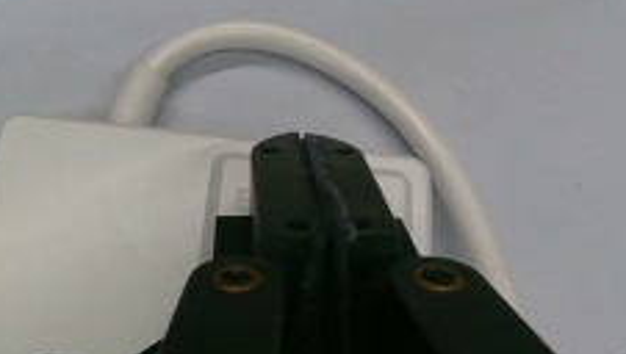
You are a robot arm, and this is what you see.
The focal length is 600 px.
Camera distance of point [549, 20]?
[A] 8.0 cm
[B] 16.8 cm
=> B
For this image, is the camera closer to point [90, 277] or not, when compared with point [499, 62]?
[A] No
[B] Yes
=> B
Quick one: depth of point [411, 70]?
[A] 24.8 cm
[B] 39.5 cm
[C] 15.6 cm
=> C
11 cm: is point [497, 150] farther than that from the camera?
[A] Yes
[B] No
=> A
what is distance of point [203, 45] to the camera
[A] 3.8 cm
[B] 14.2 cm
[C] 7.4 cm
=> B
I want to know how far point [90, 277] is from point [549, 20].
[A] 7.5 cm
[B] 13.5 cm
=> B
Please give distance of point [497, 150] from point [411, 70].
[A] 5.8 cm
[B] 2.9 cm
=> B
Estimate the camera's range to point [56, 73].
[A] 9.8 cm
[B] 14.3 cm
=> B
